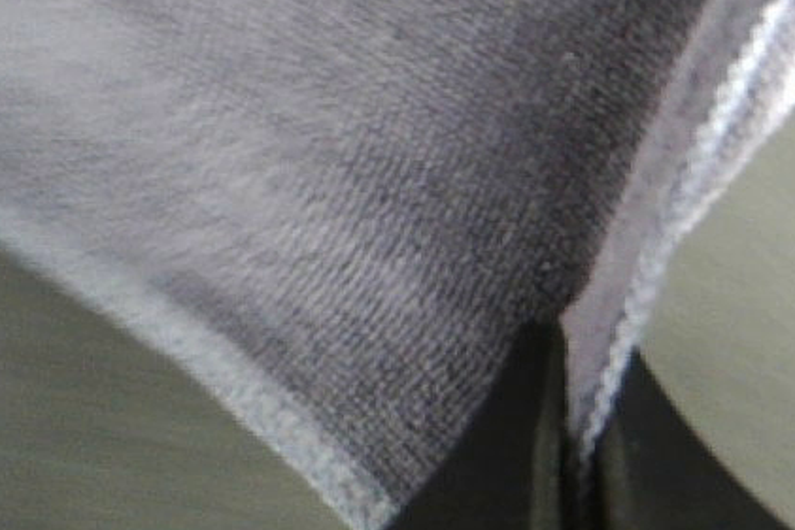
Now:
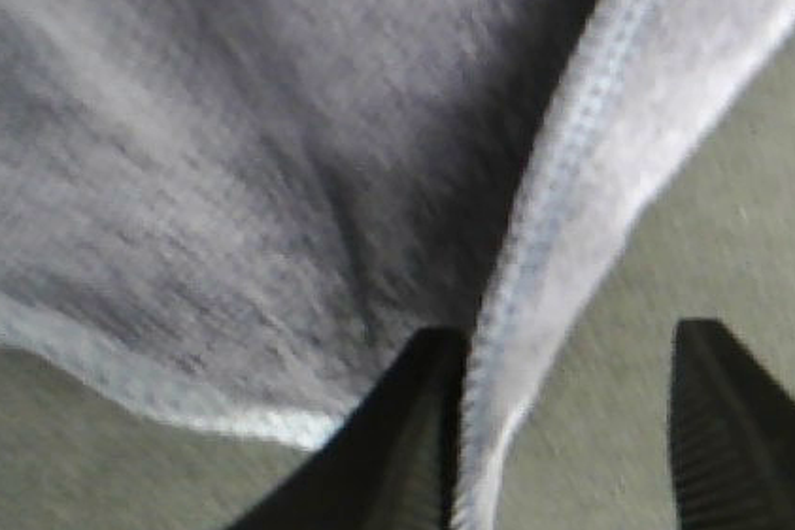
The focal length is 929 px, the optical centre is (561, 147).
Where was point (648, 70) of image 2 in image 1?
[773, 143]
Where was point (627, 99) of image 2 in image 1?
[761, 162]
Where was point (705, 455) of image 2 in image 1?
on the gripper
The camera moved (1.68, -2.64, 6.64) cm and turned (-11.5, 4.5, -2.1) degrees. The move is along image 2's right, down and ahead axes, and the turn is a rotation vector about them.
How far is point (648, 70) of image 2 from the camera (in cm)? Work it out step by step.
Match in image 1: (773, 143)
Lens distortion: small
With the camera's turn undone = (773, 143) rotated by (11.5, -4.5, 2.1) degrees = (704, -38)
Disparity in y = -38 - 70 = -108 px
Pixels from centre = -38 - 147 = -185 px
Depth = (focal length × move down - pixels from centre × move ahead) / disparity = (929 × (-2.64) - (-185) × 6.64) / (-108) = (-2452.56 - (-1228.4)) / (-108) = -1224.16 / (-108) = 11.3 cm
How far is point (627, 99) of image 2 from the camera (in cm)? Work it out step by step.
Match in image 1: (761, 162)
Lens distortion: small
With the camera's turn undone = (761, 162) rotated by (11.5, -4.5, 2.1) degrees = (691, -19)
Disparity in y = -19 - 99 = -118 px
Pixels from centre = -19 - 147 = -166 px
Depth = (focal length × move down - pixels from centre × move ahead) / disparity = (929 × (-2.64) - (-166) × 6.64) / (-118) = (-2452.56 - (-1102.24)) / (-118) = -1350.32 / (-118) = 11.4 cm
